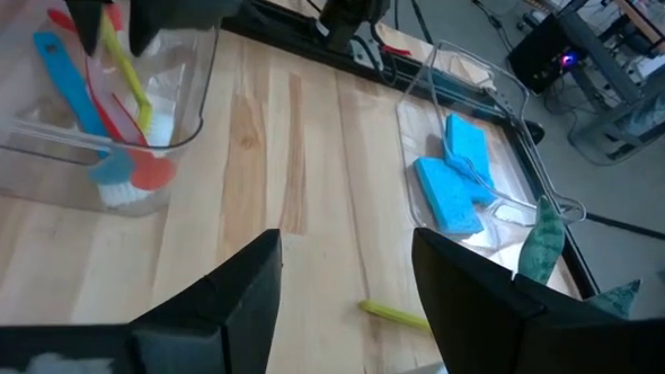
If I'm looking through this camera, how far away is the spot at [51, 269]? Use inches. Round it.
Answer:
10
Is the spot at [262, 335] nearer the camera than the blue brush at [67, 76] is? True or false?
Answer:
true
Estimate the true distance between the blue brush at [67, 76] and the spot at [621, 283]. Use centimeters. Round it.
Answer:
276
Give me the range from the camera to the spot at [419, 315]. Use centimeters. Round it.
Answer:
37
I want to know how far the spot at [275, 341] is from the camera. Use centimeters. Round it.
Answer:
29
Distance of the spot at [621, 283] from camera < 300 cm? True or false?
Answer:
true
